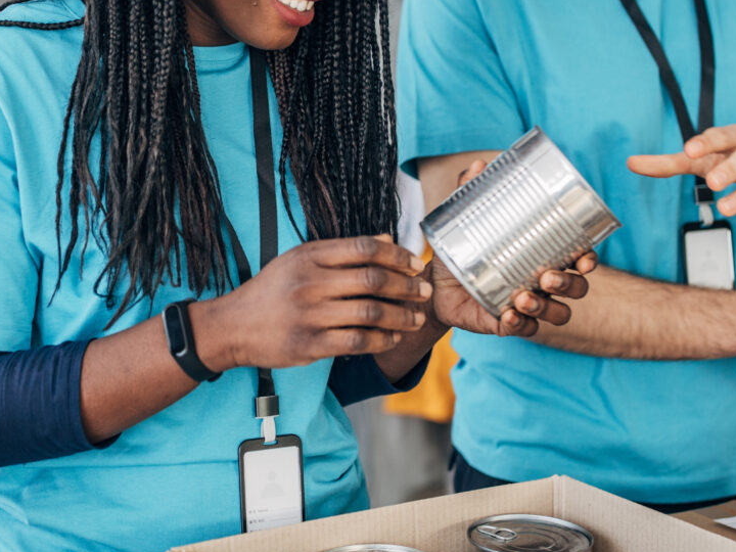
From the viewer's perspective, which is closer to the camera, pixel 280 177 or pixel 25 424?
pixel 25 424

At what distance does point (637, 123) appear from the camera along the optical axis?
4.99 feet

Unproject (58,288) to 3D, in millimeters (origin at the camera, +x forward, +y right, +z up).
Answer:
(1095, -235, -10)

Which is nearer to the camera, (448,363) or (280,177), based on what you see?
(280,177)

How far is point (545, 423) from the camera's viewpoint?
1.51 m

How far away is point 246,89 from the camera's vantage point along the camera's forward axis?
119cm

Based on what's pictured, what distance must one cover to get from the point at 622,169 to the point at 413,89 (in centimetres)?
23

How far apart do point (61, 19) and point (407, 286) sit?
1.15 feet

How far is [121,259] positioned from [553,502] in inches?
16.2

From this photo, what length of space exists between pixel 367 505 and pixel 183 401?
0.27 metres

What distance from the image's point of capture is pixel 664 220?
153 cm

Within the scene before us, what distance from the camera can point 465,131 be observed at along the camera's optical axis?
4.88ft

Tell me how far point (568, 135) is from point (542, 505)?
445mm

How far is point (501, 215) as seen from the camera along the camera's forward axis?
1035 millimetres

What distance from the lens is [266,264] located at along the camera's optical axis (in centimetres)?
113

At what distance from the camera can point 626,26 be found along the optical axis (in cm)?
155

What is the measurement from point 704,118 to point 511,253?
23.3 inches

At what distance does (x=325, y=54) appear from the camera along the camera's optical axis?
1.25 metres

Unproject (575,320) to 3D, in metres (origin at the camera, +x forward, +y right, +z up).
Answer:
(1.44, 0.20, -0.04)

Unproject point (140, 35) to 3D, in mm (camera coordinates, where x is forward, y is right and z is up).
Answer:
(1112, -176, 186)

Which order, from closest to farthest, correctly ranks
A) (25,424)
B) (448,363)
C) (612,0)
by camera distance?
(25,424) → (612,0) → (448,363)

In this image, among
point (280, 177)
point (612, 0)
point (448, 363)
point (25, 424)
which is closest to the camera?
point (25, 424)
